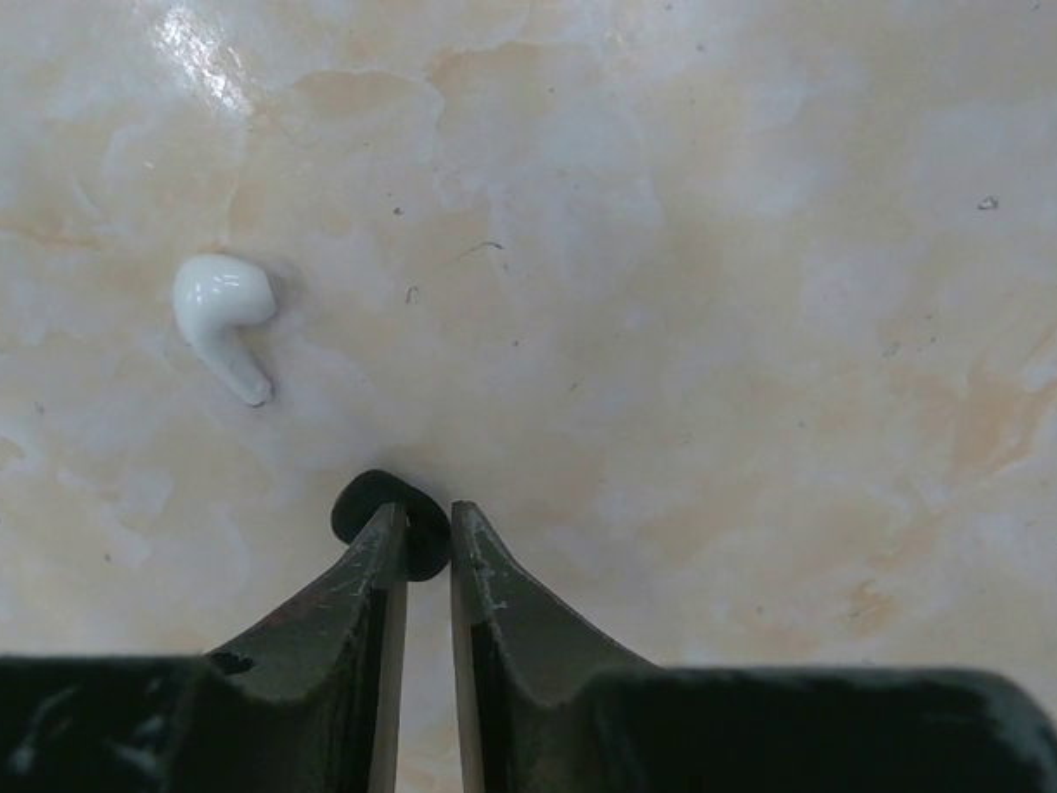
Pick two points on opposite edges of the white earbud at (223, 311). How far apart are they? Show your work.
Physical span ≈ 2.3 cm
Edge pixels: (220, 376), (227, 257)
Span in the image = √((227 − 220)² + (376 − 257)²) = 119 px
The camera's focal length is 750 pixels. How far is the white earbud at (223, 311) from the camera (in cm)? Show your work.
Depth = focal length × physical span ÷ span in the image = 750 × 2.3 ÷ 119 = 14.5 cm
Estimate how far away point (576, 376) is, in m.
0.149
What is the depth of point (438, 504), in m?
0.163
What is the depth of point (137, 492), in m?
0.169
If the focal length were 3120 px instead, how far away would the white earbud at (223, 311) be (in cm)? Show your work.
Depth = focal length × physical span ÷ span in the image = 3120 × 2.3 ÷ 119 = 60.3 cm
